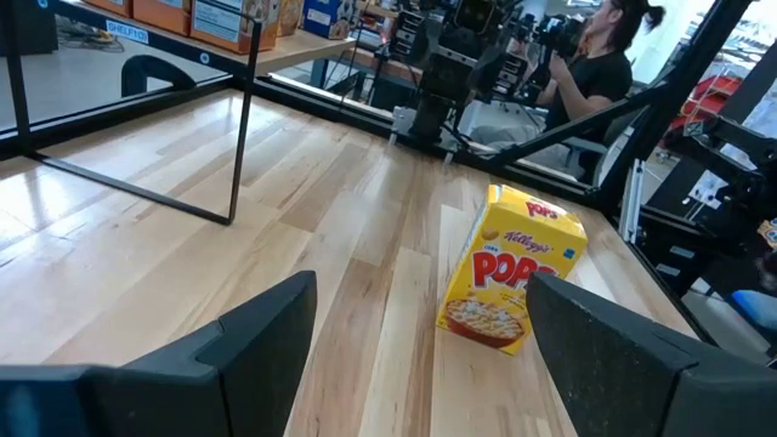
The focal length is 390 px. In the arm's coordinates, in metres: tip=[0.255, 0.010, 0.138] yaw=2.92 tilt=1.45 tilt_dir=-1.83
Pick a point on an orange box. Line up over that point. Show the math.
Orange box: pixel (174, 23)
Going straight down, the gripper lands: below the picture
Gap right in the picture ~ -0.192 m
Gap up in the picture ~ 0.250 m
Picture right, in the arm's axes = (cos(yaw), sin(yaw)) = (cos(2.92), sin(2.92)) = (-0.976, 0.220)
Picture up, in the arm's axes = (-sin(yaw), cos(yaw)) = (-0.220, -0.976)
Move = gap right * picture right + gap up * picture up = -0.192 * (-0.976, 0.220) + 0.250 * (-0.220, -0.976) = (0.132, -0.286) m
New position = tip + move = (0.255, 0.010) + (0.132, -0.286) = (0.387, -0.276) m
Distance to move = sqrt(0.132**2 + (-0.286)**2) = 0.315 m
Lined up already (within 0.02 m)? 0.315 >= 0.02, so no
